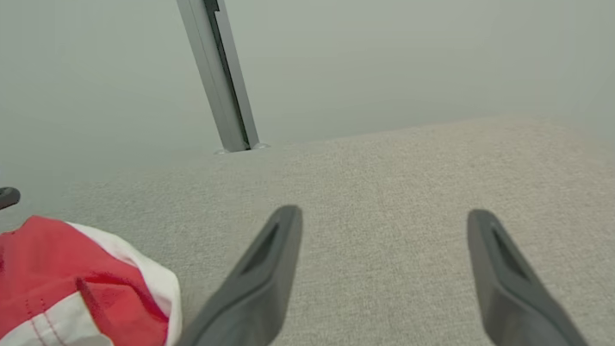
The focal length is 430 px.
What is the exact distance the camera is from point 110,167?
31.84 inches

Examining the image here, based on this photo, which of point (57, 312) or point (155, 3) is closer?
point (57, 312)

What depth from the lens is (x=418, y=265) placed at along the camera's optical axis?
0.257m

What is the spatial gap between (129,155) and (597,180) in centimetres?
72.9

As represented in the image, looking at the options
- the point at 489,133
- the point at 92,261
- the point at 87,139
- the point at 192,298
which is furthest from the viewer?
the point at 87,139

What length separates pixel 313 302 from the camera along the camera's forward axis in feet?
0.808

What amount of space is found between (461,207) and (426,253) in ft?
0.192

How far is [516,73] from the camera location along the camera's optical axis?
684 millimetres

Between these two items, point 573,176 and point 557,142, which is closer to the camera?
point 573,176

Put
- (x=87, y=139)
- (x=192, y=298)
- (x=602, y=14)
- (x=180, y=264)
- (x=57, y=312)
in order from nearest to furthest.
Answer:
(x=57, y=312) → (x=192, y=298) → (x=180, y=264) → (x=602, y=14) → (x=87, y=139)

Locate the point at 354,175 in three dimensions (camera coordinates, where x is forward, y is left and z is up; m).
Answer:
(0.373, -0.042, -0.002)

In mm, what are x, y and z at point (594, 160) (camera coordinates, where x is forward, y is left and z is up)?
(339, -257, 13)

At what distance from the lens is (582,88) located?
0.680 m

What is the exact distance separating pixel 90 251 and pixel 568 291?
25.9cm

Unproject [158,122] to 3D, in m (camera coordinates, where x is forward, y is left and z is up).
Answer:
(0.768, 0.243, 0.083)

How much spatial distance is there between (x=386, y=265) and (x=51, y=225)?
0.608 feet

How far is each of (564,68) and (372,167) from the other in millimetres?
510

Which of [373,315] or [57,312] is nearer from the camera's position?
[57,312]

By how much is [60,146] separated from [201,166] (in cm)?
45.9

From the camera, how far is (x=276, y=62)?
0.713 meters

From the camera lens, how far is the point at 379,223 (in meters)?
0.301

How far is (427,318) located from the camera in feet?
0.725

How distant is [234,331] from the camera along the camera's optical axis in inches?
2.95
